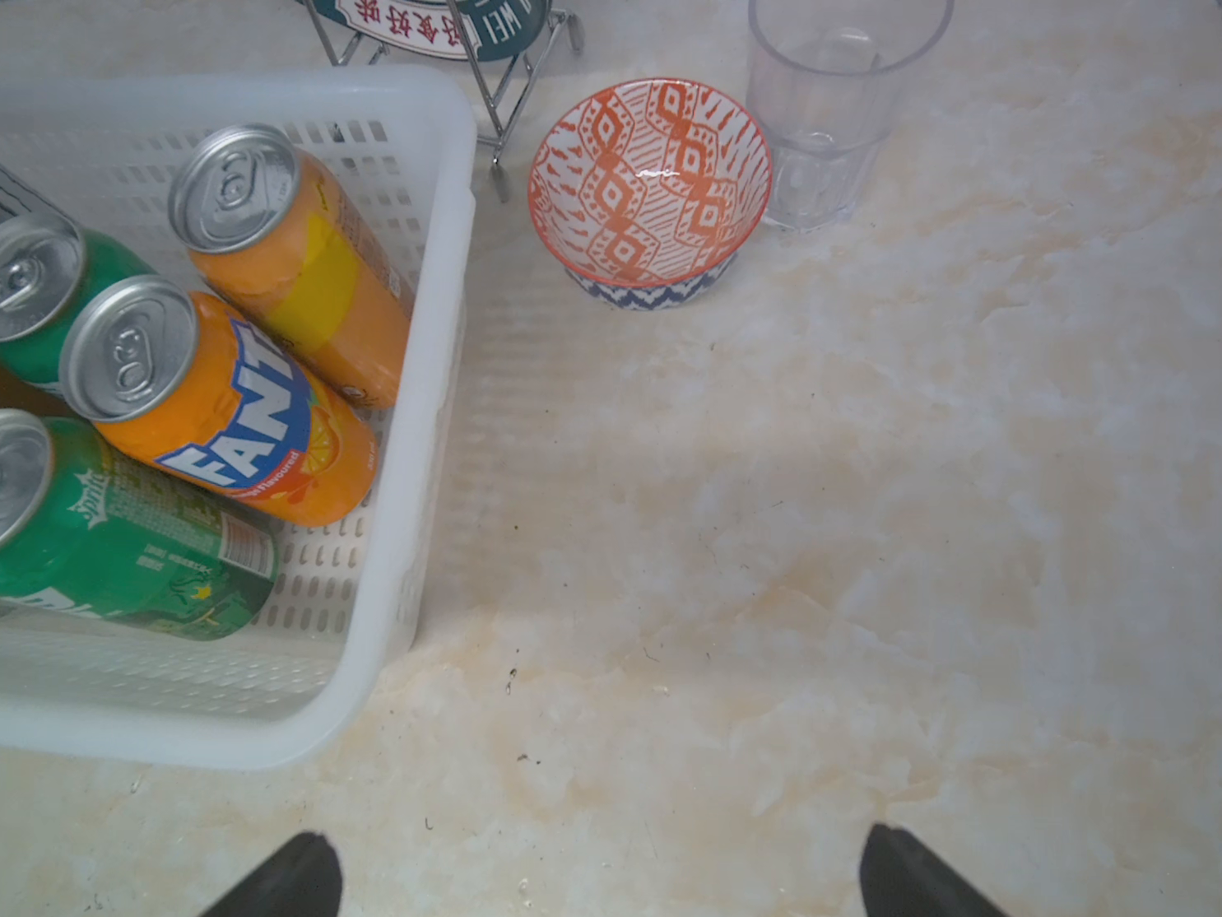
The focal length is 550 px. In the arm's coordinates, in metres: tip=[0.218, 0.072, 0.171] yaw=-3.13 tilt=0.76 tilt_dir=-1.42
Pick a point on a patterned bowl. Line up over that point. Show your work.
Patterned bowl: at (653, 162)
Where the gripper would land: (653, 749)
Offset right in the image ≈ 0.006 m
Offset up in the image ≈ 0.283 m
Image right, in the arm's axes = (cos(yaw), sin(yaw)) = (cos(-3.13), sin(-3.13)) = (-1.000, -0.012)
Image up, in the arm's axes = (-sin(yaw), cos(yaw)) = (0.012, -1.000)
Move = offset right × image right + offset up × image up = 0.006 × (-1.000, -0.012) + 0.283 × (0.012, -1.000) = (-0.003, -0.283) m
Target = tip + move = (0.218, 0.072) + (-0.003, -0.283) = (0.215, -0.211) m
Length of the move = √((-0.003)² + (-0.283)²) = 0.283 m
Lined up before the move (within 0.02 m)? 0.283 ≥ 0.02, so no
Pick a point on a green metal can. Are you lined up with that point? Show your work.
Green metal can: at (39, 265)
Where the gripper would land: (653, 749)
Offset right in the image ≈ -0.220 m
Offset up in the image ≈ 0.164 m
Image right, in the arm's axes = (cos(yaw), sin(yaw)) = (cos(-3.13), sin(-3.13)) = (-1.000, -0.012)
Image up, in the arm's axes = (-sin(yaw), cos(yaw)) = (0.012, -1.000)
Move = offset right × image right + offset up × image up = -0.220 × (-1.000, -0.012) + 0.164 × (0.012, -1.000) = (0.222, -0.161) m
Target = tip + move = (0.218, 0.072) + (0.222, -0.161) = (0.440, -0.089) m
Length of the move = √(0.222² + (-0.161)²) = 0.274 m
Lined up (within 0.02 m)? 0.274 ≥ 0.02, so no
